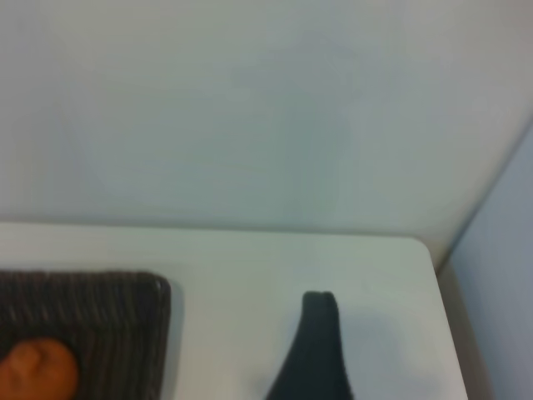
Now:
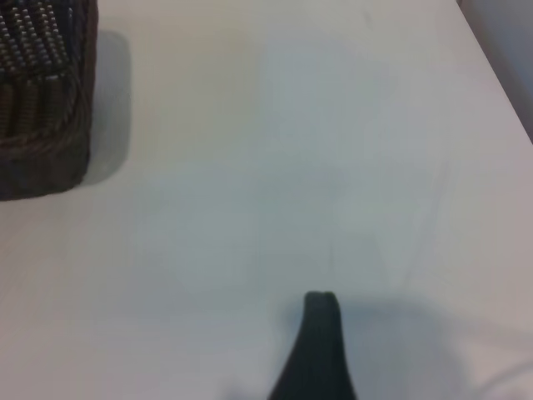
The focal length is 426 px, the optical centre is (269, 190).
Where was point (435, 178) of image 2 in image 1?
out of view
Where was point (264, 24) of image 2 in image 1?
[302, 261]
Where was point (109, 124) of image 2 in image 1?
[175, 356]
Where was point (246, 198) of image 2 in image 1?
out of view
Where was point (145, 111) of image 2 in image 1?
[203, 345]
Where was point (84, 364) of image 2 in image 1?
out of view
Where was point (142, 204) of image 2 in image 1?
out of view
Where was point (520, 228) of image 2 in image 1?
out of view
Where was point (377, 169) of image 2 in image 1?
out of view
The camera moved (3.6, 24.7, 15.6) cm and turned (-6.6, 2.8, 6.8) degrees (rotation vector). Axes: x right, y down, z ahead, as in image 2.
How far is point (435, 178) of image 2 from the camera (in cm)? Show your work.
Same point in image 1: out of view, so can't triangulate
Depth by eye: about 41.0 cm
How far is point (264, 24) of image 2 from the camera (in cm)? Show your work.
Same point in image 1: (302, 261)
Lens distortion: small
Without the rotation = (302, 261) rotated by (6.6, -2.8, -6.8) degrees = (286, 208)
Disparity in y = 208 - 24 = 184 px
Pixels from centre = 208 - 190 = 18 px
Depth = (focal length * move down - pixels from centre * move ahead) / disparity = (426 * 24.7 - 18 * 15.6) / 184 = (10522.2 - 280.8) / 184 = 10241.4 / 184 = 55.7 cm
